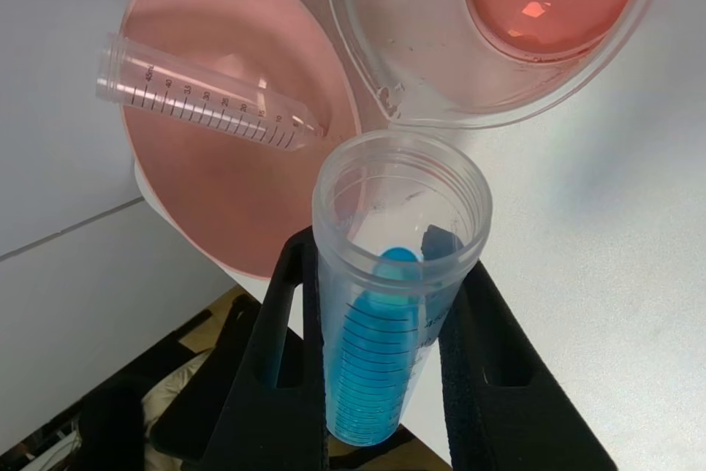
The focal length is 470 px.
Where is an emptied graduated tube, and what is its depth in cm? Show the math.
Location: (206, 93)
Endpoints: (100, 63), (322, 130)
Span in the image = √((322 - 100)² + (130 - 63)²) = 232 px
Physical span ≈ 11.3 cm
Depth = focal length · physical span / span in the image = 470 · 11.3 / 232 = 22.9 cm
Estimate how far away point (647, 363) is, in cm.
23.9
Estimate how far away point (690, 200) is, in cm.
19.9
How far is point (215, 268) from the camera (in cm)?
74.2
